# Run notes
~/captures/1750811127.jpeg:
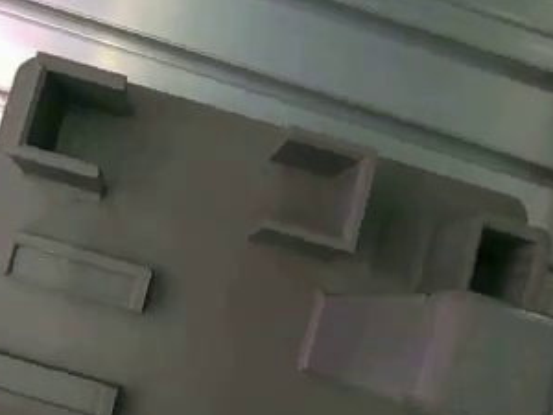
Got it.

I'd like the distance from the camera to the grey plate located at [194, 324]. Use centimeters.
28.6 cm

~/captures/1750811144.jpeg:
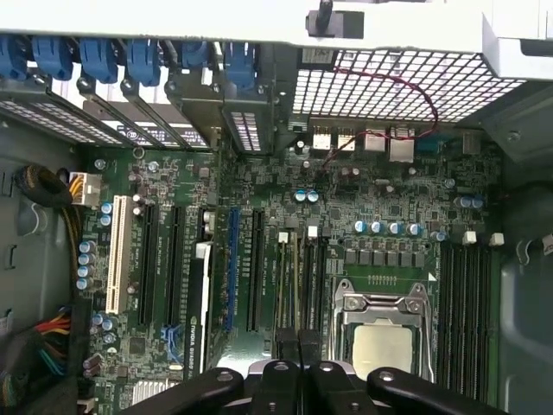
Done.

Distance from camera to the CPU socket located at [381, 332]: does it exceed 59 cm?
no

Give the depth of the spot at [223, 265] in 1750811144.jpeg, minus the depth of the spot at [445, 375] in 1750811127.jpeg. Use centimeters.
5.4 cm

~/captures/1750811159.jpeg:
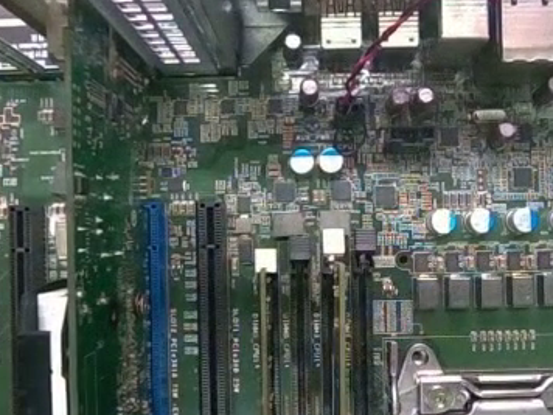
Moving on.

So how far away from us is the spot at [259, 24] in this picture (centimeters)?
20.4 cm

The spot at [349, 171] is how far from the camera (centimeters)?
20.6 cm

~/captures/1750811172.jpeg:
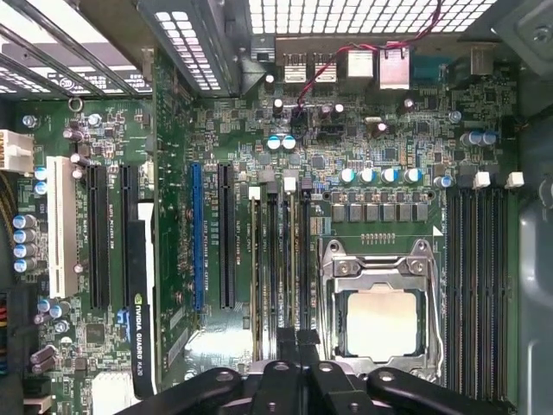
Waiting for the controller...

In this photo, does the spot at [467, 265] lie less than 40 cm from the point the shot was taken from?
yes

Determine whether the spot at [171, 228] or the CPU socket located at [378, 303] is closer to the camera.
the spot at [171, 228]

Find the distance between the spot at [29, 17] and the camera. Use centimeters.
12.6 cm

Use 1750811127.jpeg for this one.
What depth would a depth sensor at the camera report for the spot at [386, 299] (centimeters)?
20.9 cm

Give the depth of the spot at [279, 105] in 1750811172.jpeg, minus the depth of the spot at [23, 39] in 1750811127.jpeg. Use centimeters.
-8.8 cm

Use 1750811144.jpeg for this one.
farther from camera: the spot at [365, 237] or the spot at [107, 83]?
the spot at [365, 237]

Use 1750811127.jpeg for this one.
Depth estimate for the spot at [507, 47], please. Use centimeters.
33.3 cm

